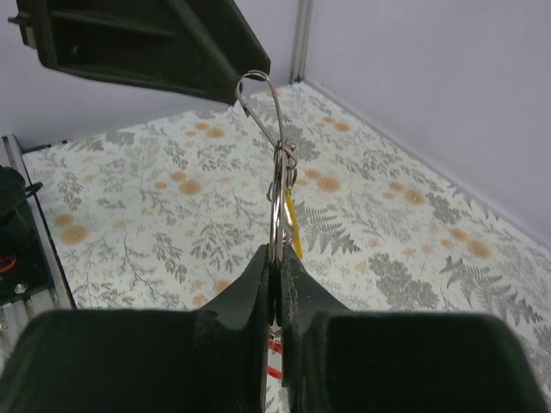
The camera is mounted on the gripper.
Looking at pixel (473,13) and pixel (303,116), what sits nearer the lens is pixel (473,13).
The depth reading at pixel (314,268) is 0.524 meters.
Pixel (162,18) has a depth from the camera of 0.138 meters.
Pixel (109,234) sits 0.532 meters from the camera.
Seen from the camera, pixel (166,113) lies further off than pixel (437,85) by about 0.126 meters.
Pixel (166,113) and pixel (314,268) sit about 0.544 meters from each other.
